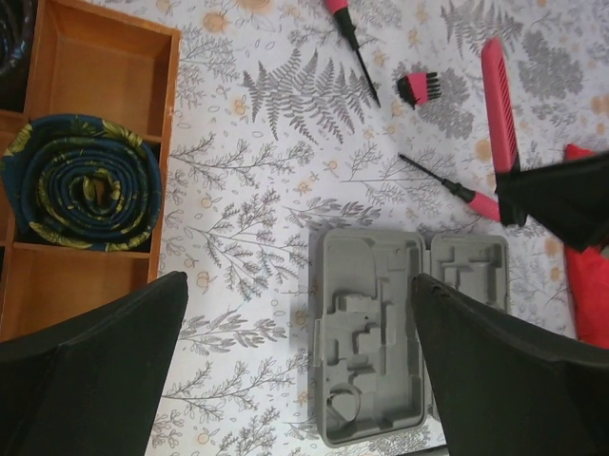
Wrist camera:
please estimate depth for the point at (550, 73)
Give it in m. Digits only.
0.542
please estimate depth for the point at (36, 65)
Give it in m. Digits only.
0.241
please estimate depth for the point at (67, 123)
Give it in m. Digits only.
0.230
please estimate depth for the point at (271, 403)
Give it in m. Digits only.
0.338
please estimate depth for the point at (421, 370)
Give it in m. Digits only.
0.385
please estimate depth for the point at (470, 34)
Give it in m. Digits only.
0.477
